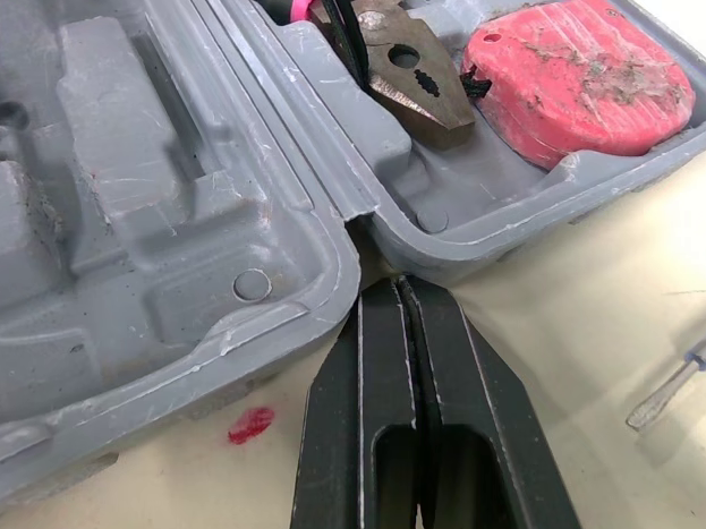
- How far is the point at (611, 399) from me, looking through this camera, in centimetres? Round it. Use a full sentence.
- Looking through the camera, the point at (611, 399) is about 10 centimetres away.
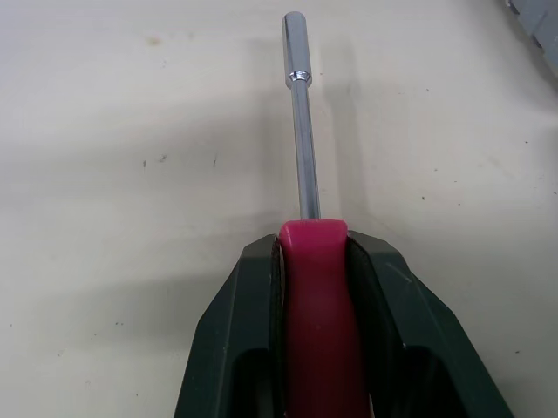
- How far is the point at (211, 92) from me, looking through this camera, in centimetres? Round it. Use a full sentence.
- Looking through the camera, the point at (211, 92) is about 12 centimetres away.
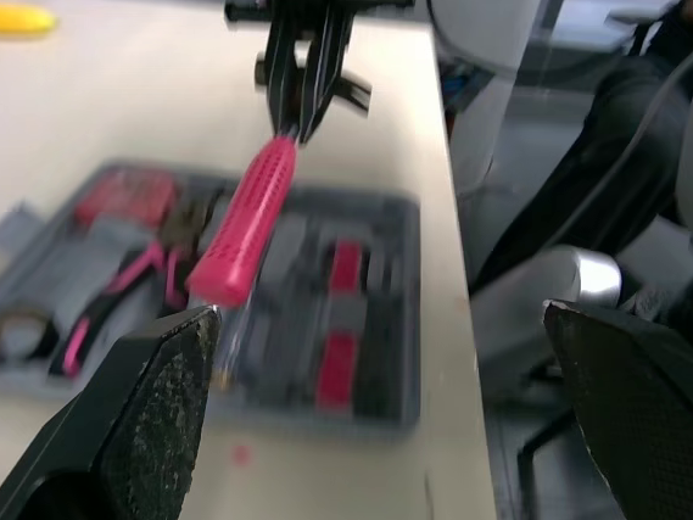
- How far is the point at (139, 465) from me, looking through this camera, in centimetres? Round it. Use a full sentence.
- Looking through the camera, the point at (139, 465) is about 6 centimetres away.
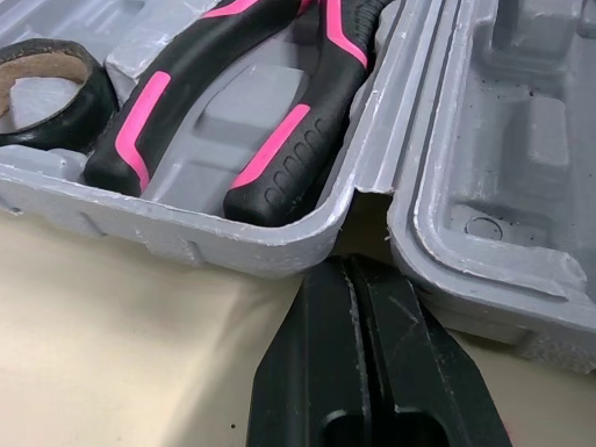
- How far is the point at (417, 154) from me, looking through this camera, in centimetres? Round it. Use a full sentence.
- Looking through the camera, the point at (417, 154) is about 9 centimetres away.
